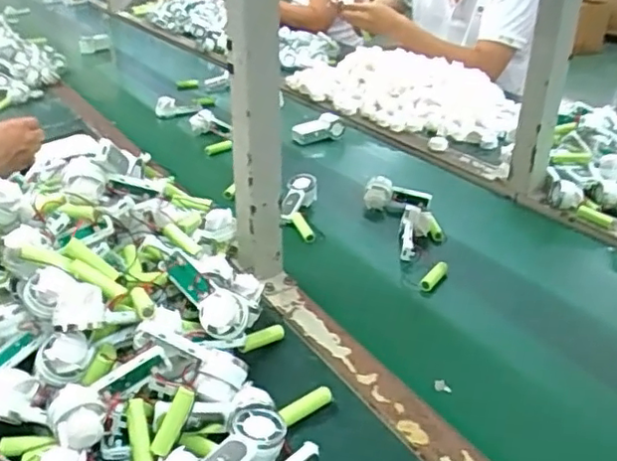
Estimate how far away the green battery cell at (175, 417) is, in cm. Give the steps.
Edges: (189, 389), (157, 457)
Actual span ≈ 5.5 cm
Span in the image = √((189 - 157)² + (457 - 389)²) = 75 px
Focal length ≈ 630 px
Depth = focal length × actual span / span in the image = 630 × 5.5 / 75 = 46.2 cm
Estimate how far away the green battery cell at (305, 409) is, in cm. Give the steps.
Edges: (282, 419), (331, 391)
Actual span ≈ 4.7 cm
Span in the image = √((331 - 282)² + (419 - 391)²) = 56 px
Depth = focal length × actual span / span in the image = 630 × 4.7 / 56 = 52.9 cm
